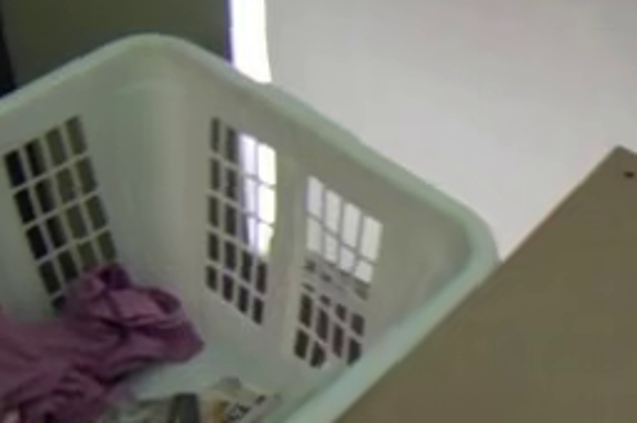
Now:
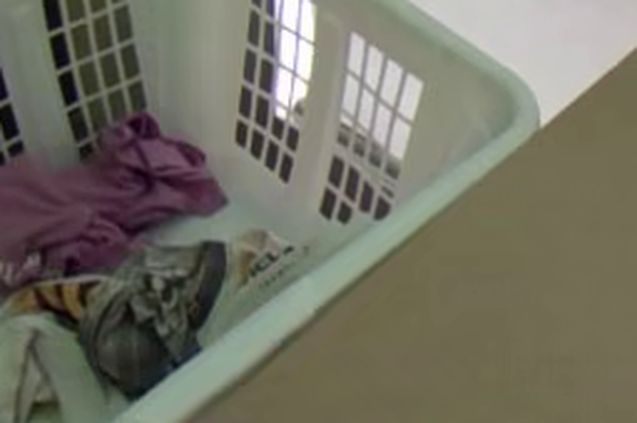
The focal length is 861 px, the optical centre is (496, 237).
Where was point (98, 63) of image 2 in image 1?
[64, 216]
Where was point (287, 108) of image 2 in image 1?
[254, 252]
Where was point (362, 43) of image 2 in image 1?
[320, 186]
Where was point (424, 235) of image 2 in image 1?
[396, 374]
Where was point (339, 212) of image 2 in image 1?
[312, 355]
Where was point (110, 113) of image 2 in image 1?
[80, 264]
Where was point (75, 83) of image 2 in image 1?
[43, 237]
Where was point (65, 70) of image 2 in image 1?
[32, 225]
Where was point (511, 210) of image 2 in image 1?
[477, 351]
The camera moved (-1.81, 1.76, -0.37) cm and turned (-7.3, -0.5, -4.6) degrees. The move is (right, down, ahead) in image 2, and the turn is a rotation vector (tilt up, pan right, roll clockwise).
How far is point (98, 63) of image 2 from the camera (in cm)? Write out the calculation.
Match in image 1: (64, 216)
Lens distortion: too large to triangulate
Depth by eye ≈ 69.1 cm
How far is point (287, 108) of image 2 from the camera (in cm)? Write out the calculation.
Match in image 1: (254, 252)
Lens distortion: too large to triangulate
Depth by eye ≈ 73.4 cm
